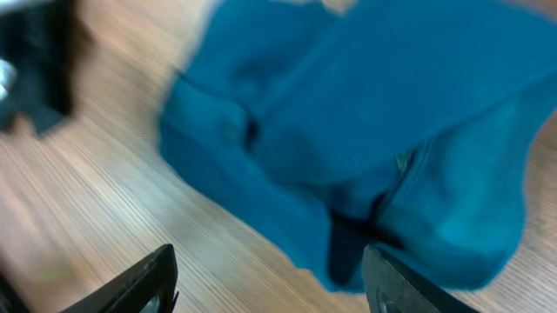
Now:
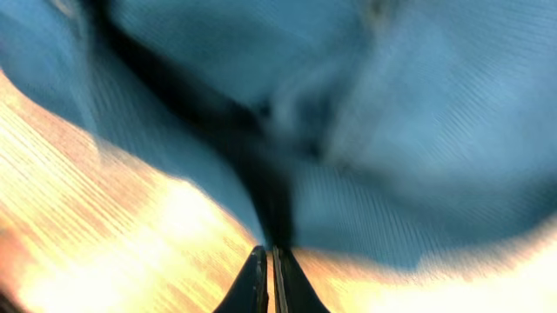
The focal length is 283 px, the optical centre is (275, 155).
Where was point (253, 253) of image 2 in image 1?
on the gripper
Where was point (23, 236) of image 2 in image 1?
[88, 279]
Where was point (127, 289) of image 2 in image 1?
out of view
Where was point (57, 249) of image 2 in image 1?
hidden
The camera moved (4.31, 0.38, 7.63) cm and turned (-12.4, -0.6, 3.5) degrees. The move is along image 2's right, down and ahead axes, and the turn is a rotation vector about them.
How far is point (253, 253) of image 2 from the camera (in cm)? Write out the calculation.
Same point in image 1: it moves with the camera, so can't triangulate
Estimated depth ≈ 8.4 cm
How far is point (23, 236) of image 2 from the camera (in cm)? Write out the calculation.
Same point in image 1: (88, 279)
Lens distortion: small
With the camera's turn undone = (88, 279) rotated by (12.4, 0.6, -3.5) degrees = (111, 221)
Disparity in x = 111 − 23 = 88 px
Pixels from centre = 111 − 275 = -164 px
Depth = (focal length × move right − pixels from centre × move ahead) / disparity = (283 × 4.31 − (-164) × 7.63) / 88 = (1219.73 − (-1251.32)) / 88 = 2471.05 / 88 = 28.1 cm
